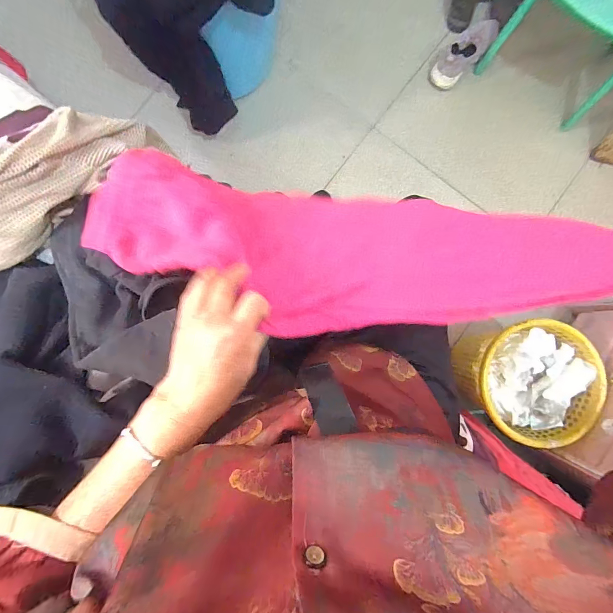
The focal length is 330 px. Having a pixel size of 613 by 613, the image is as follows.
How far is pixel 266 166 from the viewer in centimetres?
99.2

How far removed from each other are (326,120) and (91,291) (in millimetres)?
855

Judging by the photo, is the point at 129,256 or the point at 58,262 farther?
the point at 58,262

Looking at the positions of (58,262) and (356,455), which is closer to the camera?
(356,455)

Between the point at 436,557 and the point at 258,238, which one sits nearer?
the point at 436,557

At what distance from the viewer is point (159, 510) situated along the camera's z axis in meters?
0.197

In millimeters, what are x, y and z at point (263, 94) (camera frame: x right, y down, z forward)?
(-126, -620, 977)

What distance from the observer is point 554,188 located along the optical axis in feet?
3.539

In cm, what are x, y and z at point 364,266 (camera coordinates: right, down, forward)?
(7.9, -5.4, 44.9)

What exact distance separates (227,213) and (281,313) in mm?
168

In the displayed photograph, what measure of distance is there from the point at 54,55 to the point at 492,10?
52.57 inches

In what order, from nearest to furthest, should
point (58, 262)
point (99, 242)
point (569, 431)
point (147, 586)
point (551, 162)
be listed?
point (147, 586), point (99, 242), point (58, 262), point (569, 431), point (551, 162)

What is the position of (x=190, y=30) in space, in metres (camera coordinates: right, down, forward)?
(-0.267, -0.632, 0.764)

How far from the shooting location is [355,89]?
101.6 cm

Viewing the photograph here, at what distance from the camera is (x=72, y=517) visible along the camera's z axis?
0.265 meters

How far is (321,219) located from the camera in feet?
1.615

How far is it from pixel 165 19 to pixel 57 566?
3.227 feet

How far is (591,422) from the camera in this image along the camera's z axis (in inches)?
27.77

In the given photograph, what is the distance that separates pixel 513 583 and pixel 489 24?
1.278 metres

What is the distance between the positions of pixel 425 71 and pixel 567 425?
104.5 cm

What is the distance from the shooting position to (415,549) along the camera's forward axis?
0.634 ft

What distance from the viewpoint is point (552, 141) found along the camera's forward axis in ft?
3.542

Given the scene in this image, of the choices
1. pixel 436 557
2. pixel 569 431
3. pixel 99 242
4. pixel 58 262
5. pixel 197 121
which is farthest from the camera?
pixel 197 121
